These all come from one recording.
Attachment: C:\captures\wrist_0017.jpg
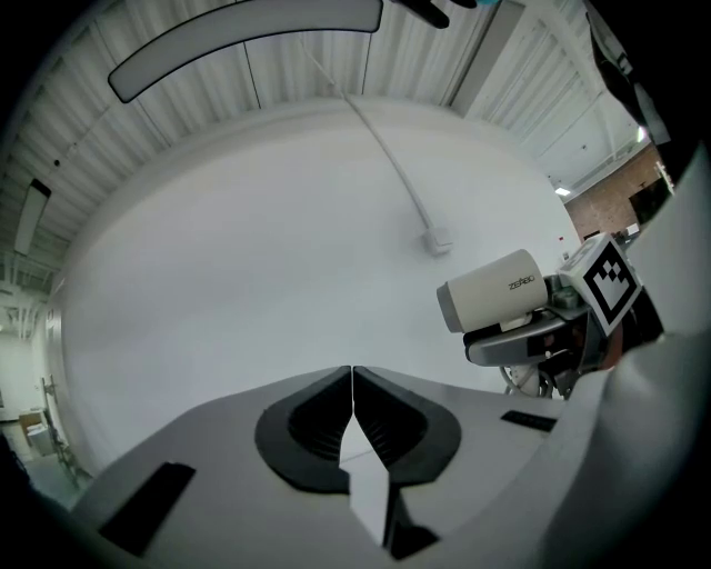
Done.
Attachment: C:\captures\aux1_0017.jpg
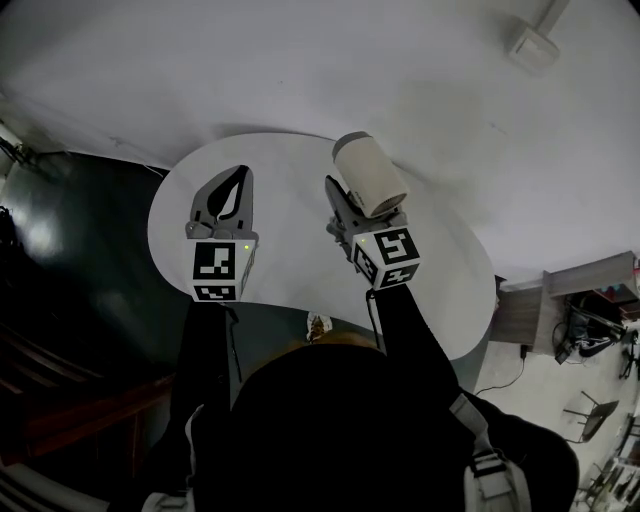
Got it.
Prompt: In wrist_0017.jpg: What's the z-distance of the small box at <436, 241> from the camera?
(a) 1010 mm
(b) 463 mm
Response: b

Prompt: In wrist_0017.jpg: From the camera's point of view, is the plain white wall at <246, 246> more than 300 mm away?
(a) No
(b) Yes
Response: b

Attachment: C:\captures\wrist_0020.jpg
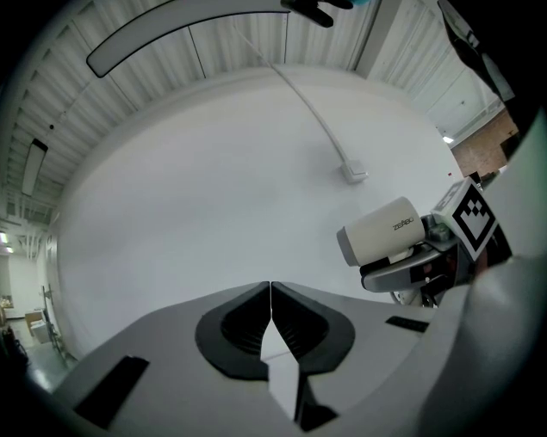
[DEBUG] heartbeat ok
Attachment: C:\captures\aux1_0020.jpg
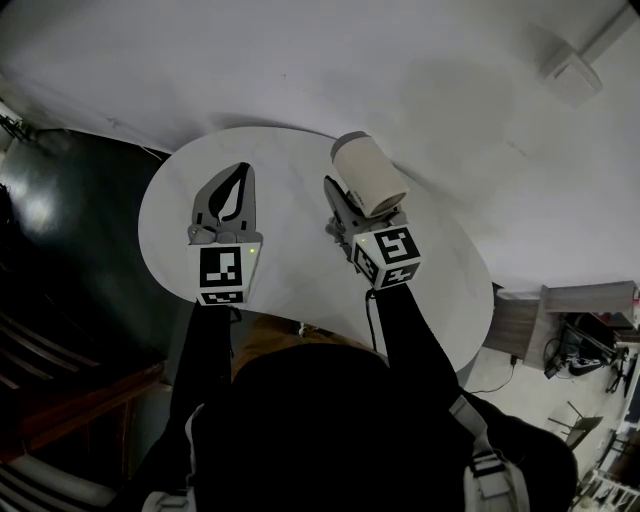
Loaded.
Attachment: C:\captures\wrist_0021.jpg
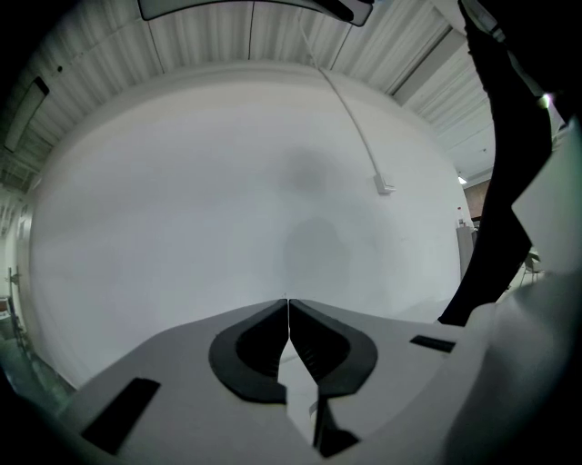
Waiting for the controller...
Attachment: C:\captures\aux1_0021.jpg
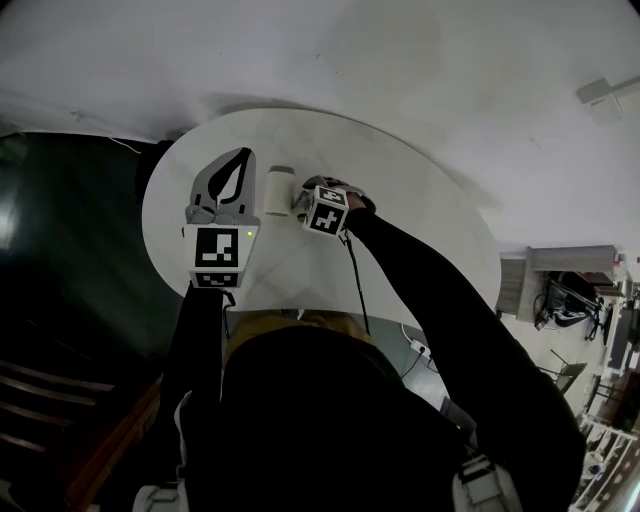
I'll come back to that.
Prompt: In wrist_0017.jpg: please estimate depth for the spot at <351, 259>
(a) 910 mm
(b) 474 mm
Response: b

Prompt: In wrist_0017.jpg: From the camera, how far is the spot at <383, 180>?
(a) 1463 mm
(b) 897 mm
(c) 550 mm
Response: c

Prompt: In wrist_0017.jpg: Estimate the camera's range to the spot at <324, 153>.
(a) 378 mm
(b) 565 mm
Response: b

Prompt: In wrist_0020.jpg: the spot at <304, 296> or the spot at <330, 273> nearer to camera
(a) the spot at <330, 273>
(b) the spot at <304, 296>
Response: b

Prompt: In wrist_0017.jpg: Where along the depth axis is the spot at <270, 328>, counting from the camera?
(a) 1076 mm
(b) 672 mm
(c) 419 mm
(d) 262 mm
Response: c

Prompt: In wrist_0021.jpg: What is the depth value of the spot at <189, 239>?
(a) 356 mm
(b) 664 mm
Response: a

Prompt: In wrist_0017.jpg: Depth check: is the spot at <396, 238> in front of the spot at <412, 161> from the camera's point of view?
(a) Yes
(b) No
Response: a

